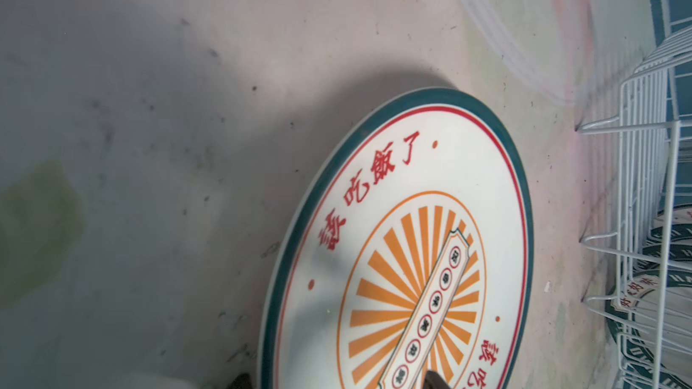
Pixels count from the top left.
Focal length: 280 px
**You're looking through the wrist camera. How would you move to aim straight at the sunburst plate at <379, 172>? (in mm) Leave out the unit. Count left and up as positive.**
-18, 54

